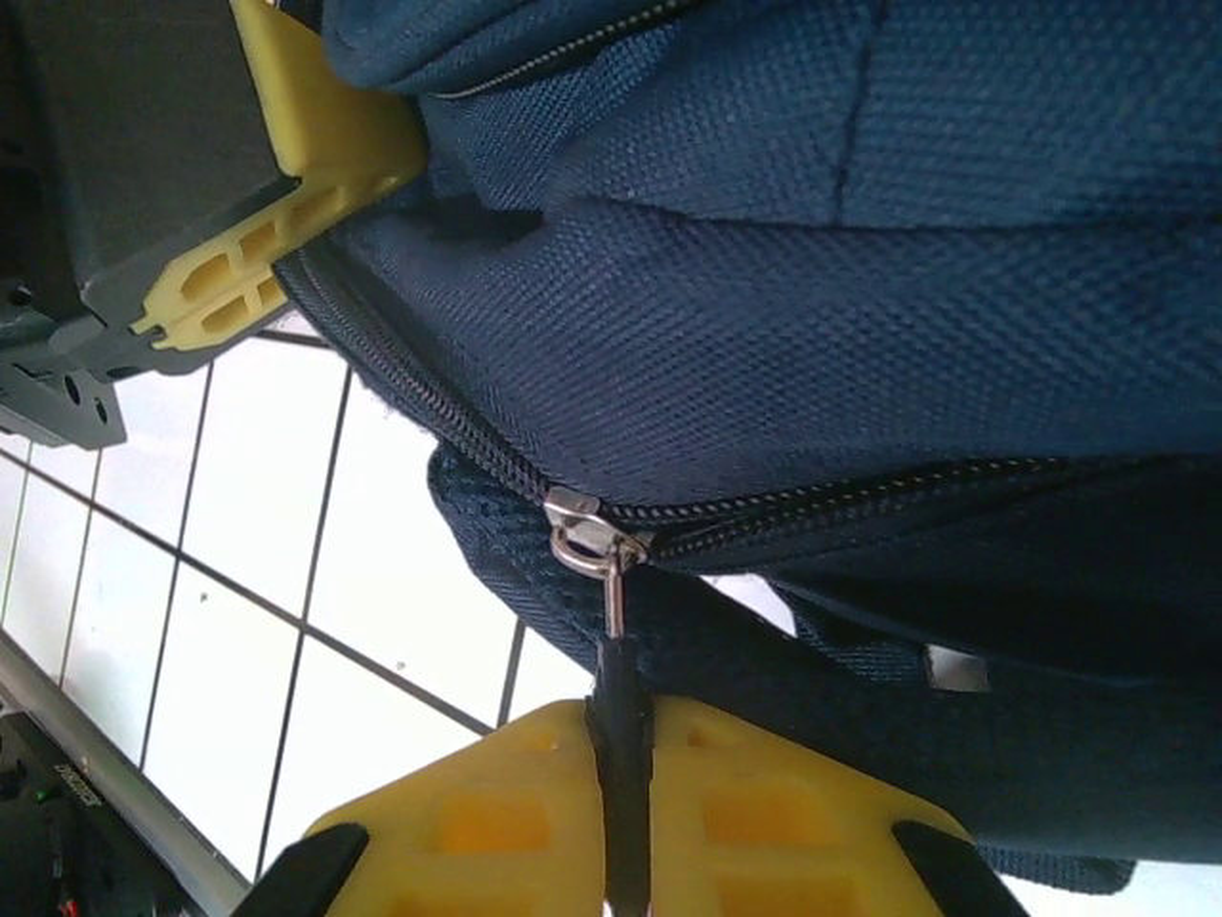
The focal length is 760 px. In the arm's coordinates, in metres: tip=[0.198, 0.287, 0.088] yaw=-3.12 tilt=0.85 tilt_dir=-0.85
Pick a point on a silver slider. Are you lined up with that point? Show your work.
Silver slider: at (579, 535)
Where the gripper would land if it went straight down: (848, 677)
Error right in the picture ≈ -0.005 m
Error up in the picture ≈ 0.026 m
Picture right, in the arm's axes = (cos(yaw), sin(yaw)) = (cos(-3.12), sin(-3.12)) = (-1.000, -0.022)
Picture up, in the arm's axes = (-sin(yaw), cos(yaw)) = (0.022, -1.000)
Move = error right × picture right + error up × picture up = -0.005 × (-1.000, -0.022) + 0.026 × (0.022, -1.000) = (0.006, -0.026) m
Target = tip + move = (0.198, 0.287) + (0.006, -0.026) = (0.204, 0.261) m
Distance to move = √(0.006² + (-0.026)²) = 0.027 m
Lined up (within 0.02 m)? 0.027 ≥ 0.02, so no
